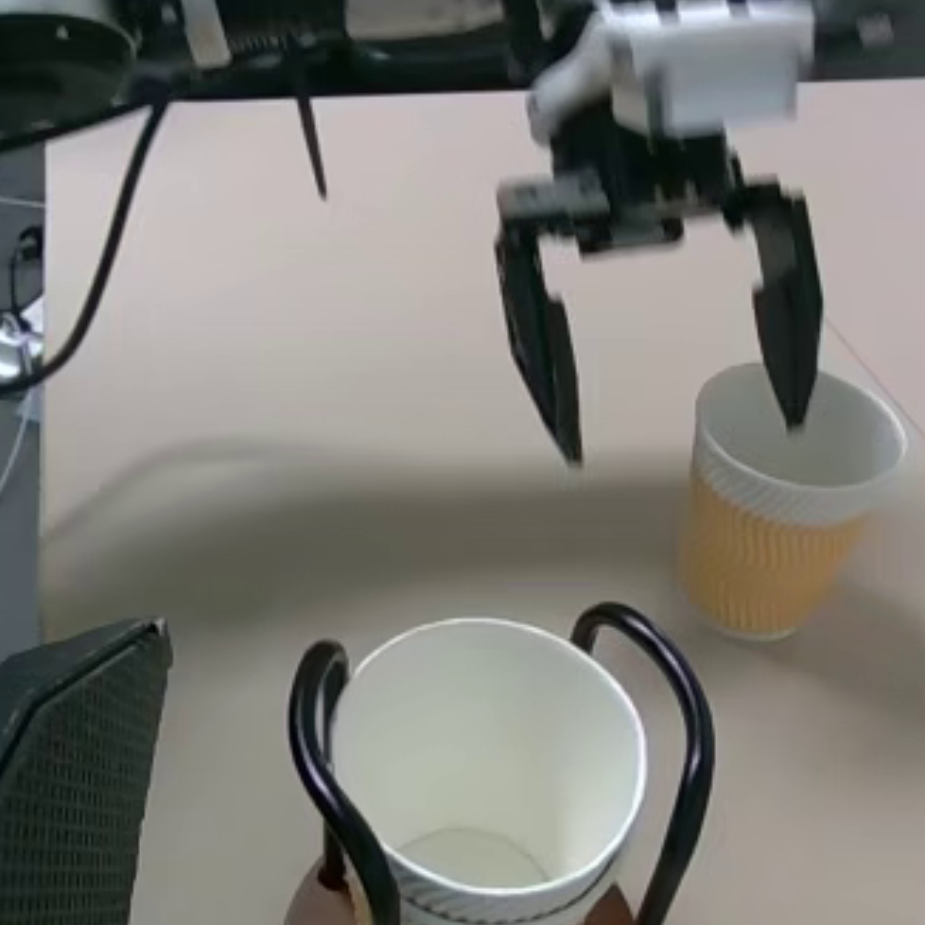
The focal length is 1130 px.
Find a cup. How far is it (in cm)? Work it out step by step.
Pixel: (781, 500)
Edge pixels: (691, 492), (868, 520)
Size in the image = √((868 − 691)² + (520 − 492)²) = 179 px
Actual size ≈ 5.9 cm
Depth = focal length × actual size ÷ size in the image = 1130 × 5.9 ÷ 179 = 37.2 cm
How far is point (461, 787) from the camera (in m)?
0.308
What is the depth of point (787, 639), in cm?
41.9
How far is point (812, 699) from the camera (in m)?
0.400
